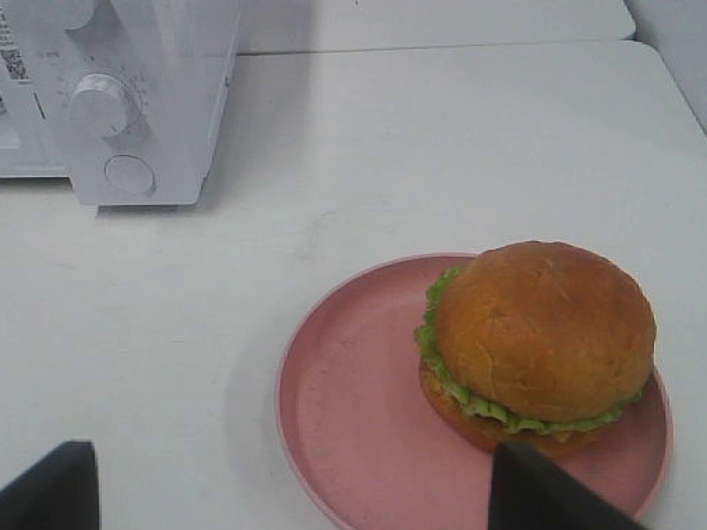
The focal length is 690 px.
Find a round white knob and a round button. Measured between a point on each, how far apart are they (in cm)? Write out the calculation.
Round white knob: at (105, 110), depth ≈ 45.1 cm
Round button: at (126, 173), depth ≈ 51.0 cm
Offset across the image ≈ 2.9 cm
Depth offset = 51.0 − 45.1 = 5.9 cm
Distance = √(offset across the image² + depth offset²) = √(2.9² + 5.9²) = 6.6 cm
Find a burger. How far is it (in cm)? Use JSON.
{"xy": [536, 335], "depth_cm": 32.4}
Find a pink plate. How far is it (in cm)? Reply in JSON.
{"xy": [381, 463], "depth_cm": 38.7}
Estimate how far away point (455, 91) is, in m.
0.638
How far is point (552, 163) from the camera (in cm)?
56.0
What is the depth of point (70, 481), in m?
0.103
